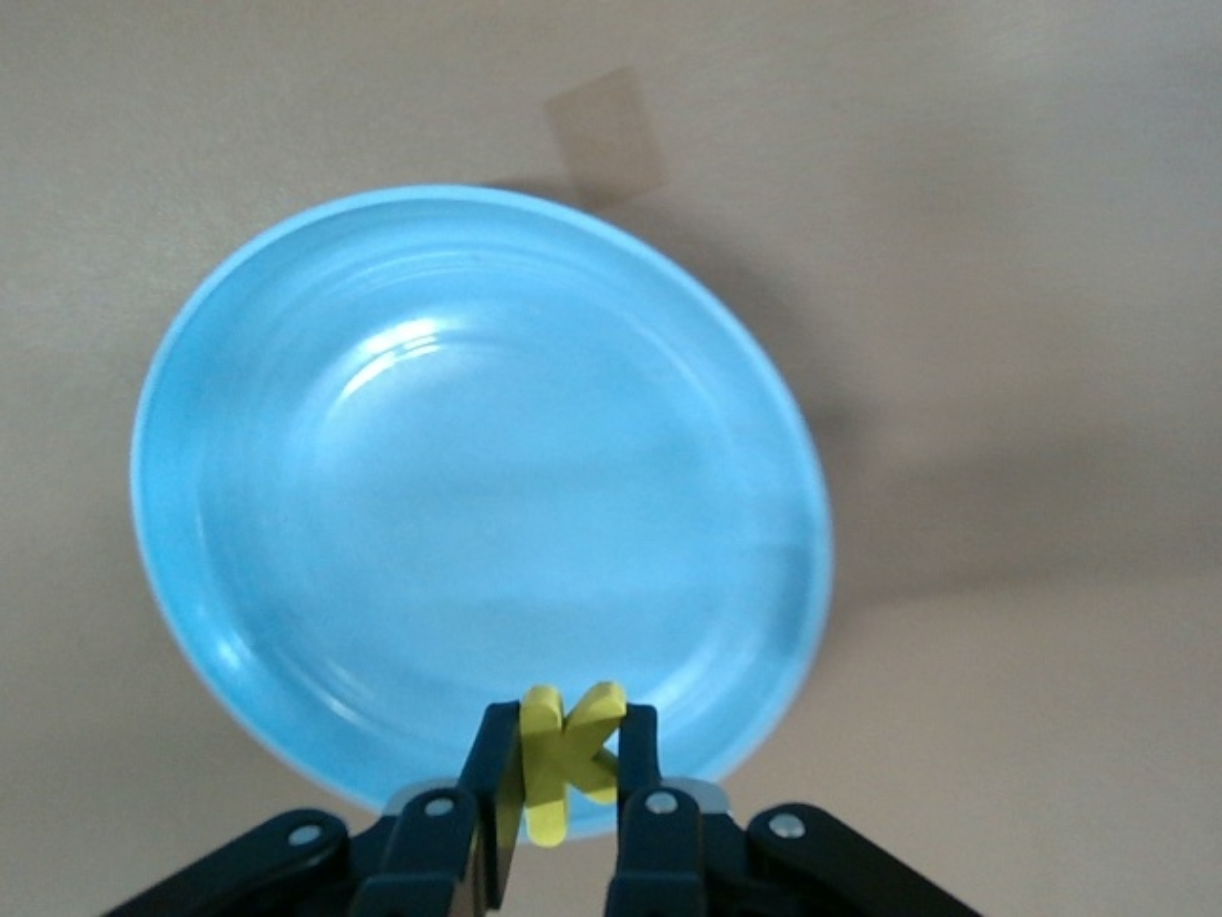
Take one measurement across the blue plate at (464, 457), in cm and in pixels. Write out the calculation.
Actual size ~ 19.2 cm
Edge pixels: (134, 519), (815, 461)
Size in the image = sqrt((815 - 134)**2 + (519 - 461)**2) = 683 px
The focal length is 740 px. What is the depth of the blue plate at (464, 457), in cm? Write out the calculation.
Distance from the camera = focal length * actual size / size in the image = 740 * 19.2 / 683 = 20.8 cm
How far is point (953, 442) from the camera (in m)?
0.204
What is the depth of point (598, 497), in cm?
21.6
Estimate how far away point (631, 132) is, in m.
0.188
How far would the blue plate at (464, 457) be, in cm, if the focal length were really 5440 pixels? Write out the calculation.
Distance from the camera = focal length * actual size / size in the image = 5440 * 19.2 / 683 = 152.9 cm
